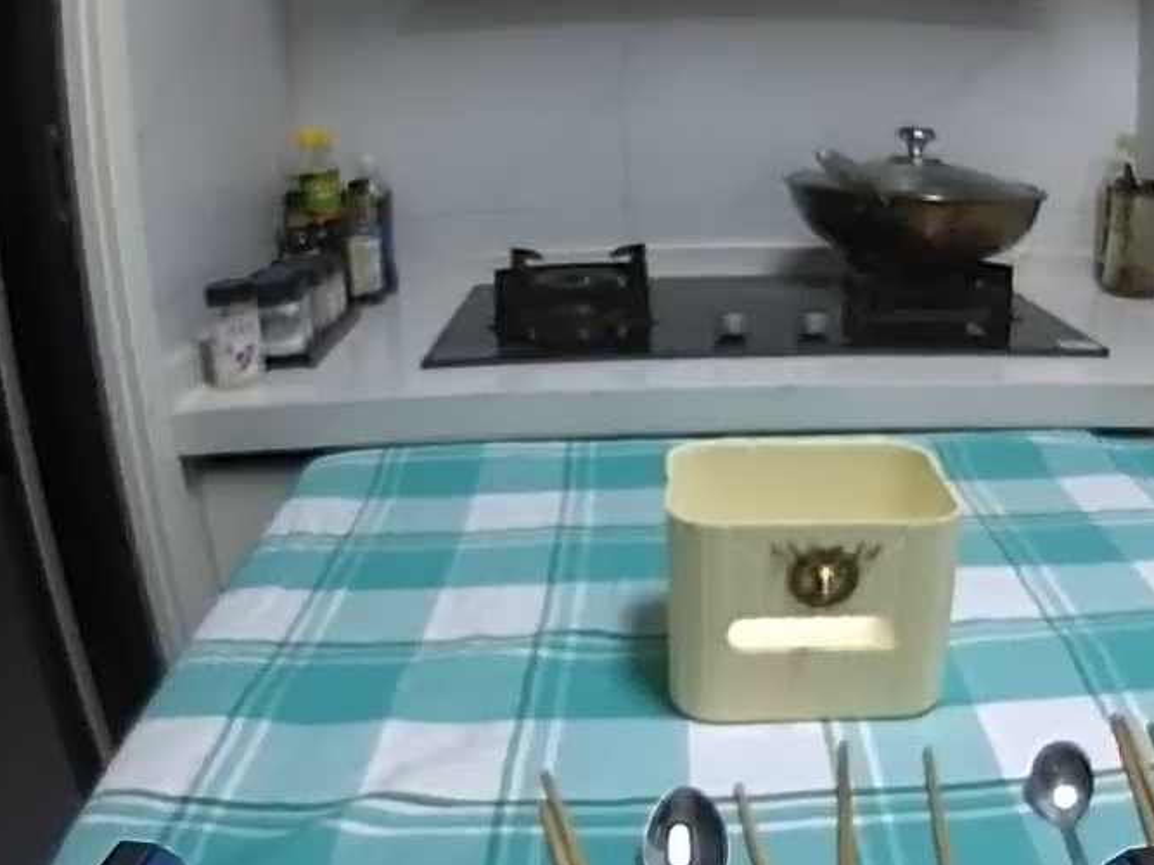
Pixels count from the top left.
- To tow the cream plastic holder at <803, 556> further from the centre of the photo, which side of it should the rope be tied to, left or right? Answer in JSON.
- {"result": "right"}
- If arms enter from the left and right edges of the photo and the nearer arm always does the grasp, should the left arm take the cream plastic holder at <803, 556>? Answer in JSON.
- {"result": "no"}
